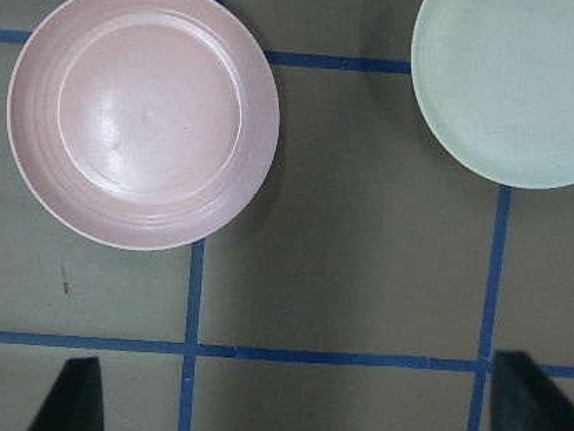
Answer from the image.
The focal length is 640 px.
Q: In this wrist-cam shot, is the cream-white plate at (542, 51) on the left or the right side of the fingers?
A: right
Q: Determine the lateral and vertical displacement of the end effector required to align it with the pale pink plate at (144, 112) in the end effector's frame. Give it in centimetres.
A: left 9.1 cm / up 4.0 cm
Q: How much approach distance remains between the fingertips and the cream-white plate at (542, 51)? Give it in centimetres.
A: 34.8 cm
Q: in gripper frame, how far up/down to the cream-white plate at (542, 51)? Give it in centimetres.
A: up 8.7 cm
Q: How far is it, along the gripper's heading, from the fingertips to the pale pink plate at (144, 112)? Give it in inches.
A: 13.5 in
